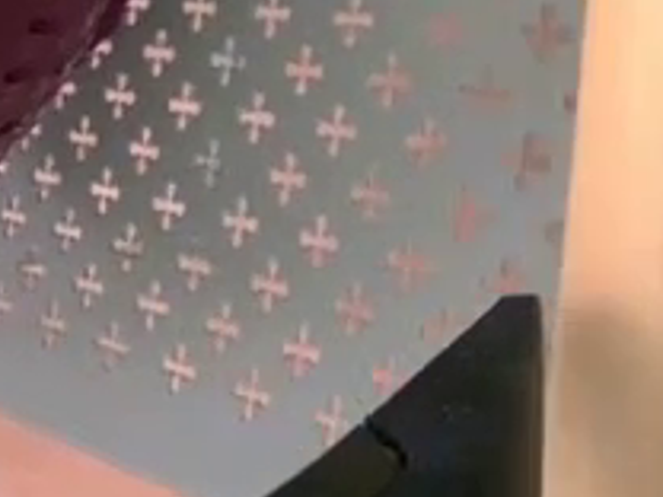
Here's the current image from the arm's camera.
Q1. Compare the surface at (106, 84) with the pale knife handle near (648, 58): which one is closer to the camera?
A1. the pale knife handle near (648, 58)

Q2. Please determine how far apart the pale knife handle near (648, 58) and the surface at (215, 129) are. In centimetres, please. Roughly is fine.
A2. 8 centimetres

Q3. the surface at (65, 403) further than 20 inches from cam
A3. no

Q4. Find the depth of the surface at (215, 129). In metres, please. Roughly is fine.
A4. 0.17 metres

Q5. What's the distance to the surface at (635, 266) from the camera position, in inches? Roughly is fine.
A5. 4 inches

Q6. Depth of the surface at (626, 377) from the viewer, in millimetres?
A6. 104 millimetres

